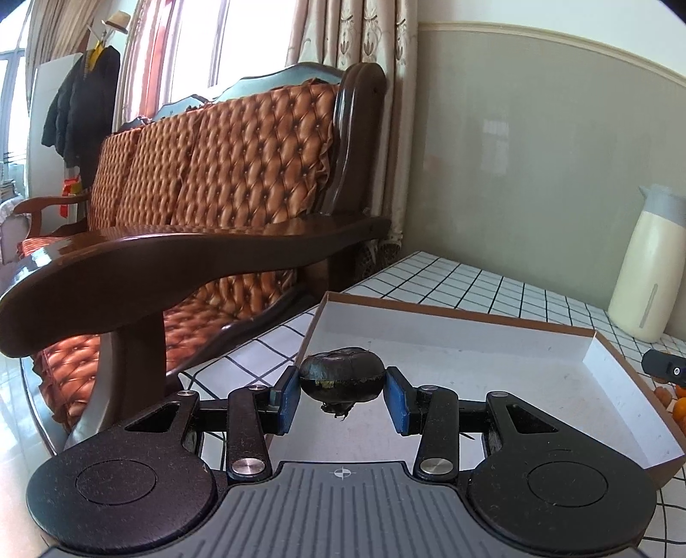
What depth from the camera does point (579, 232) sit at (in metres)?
0.506

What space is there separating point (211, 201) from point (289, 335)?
532mm

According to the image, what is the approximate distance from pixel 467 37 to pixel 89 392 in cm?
94.2

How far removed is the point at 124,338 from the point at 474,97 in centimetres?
73.1

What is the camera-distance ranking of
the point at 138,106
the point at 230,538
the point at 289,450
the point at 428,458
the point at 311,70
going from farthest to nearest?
1. the point at 138,106
2. the point at 311,70
3. the point at 289,450
4. the point at 428,458
5. the point at 230,538

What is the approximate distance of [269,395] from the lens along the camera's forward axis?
10.3cm

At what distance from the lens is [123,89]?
3.759 ft

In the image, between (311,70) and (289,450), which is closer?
(289,450)

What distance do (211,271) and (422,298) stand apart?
0.288m

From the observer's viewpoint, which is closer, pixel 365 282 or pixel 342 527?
pixel 342 527

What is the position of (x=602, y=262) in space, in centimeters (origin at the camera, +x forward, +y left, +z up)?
(48.9, -52.7, 6.9)

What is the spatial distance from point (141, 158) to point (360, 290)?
3.456ft

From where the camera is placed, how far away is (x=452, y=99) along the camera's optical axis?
567mm

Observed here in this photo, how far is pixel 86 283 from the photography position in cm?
19.2

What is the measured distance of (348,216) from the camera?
587 millimetres

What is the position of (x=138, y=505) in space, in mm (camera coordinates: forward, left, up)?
(41, 38, -39)

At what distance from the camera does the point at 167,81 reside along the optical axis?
1233 mm

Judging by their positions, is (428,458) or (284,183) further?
(284,183)

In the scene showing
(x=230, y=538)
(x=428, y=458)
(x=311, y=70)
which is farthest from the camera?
(x=311, y=70)

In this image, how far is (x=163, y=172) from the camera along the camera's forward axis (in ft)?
2.744

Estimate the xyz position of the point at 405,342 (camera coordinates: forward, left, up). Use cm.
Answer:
(32.6, -6.5, -4.7)

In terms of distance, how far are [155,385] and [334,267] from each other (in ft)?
1.200

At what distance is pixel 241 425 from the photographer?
0.250ft
